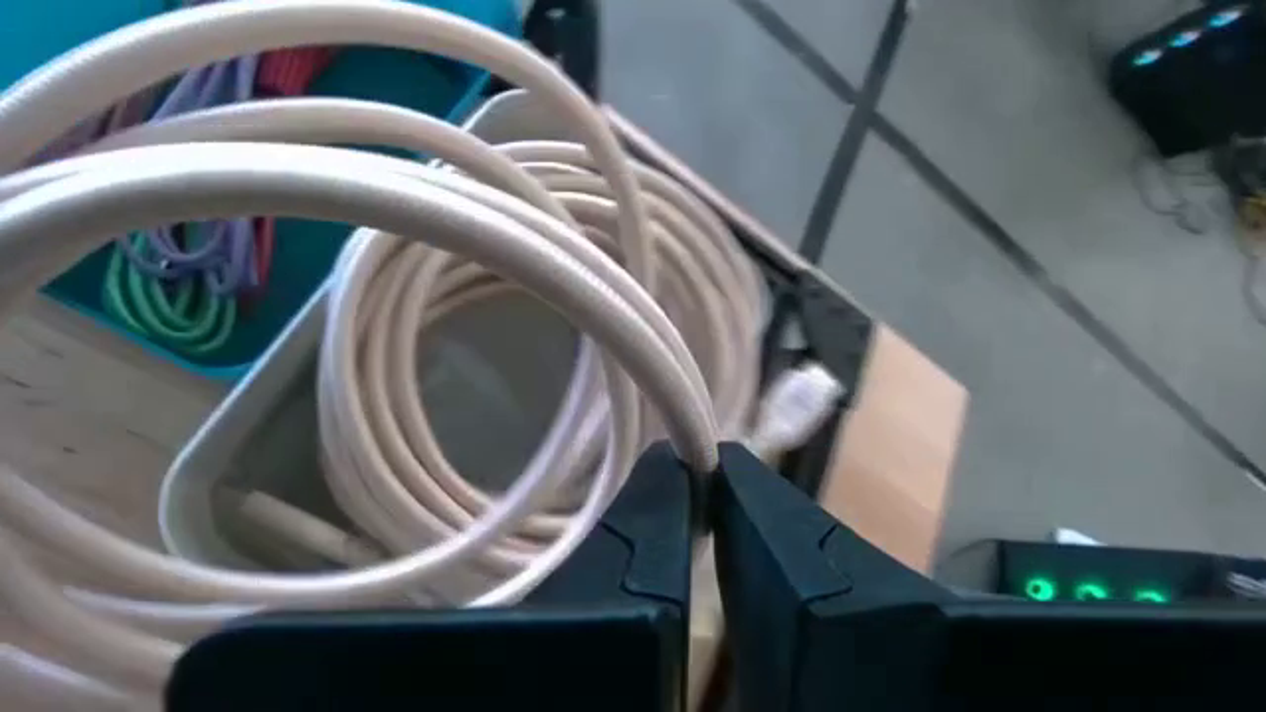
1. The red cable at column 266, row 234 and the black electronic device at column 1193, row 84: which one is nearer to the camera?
the red cable
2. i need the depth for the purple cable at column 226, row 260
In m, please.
approx. 0.235 m
